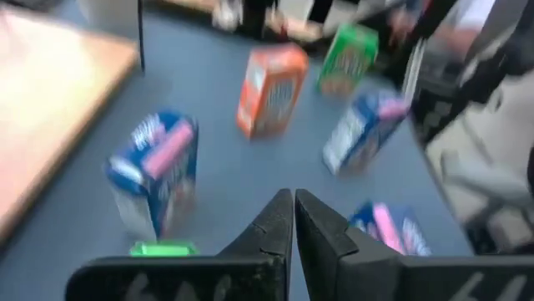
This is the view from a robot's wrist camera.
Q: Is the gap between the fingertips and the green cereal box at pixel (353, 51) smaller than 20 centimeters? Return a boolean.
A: False
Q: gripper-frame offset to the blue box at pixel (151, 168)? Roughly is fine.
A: 9 centimeters to the left, 2 centimeters down, 8 centimeters forward
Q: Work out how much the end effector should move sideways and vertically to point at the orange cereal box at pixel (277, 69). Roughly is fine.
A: 0 centimeters to the left, 4 centimeters up
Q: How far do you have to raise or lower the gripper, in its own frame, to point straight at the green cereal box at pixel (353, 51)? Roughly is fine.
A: 6 centimeters up
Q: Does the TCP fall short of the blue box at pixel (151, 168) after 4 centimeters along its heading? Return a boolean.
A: True
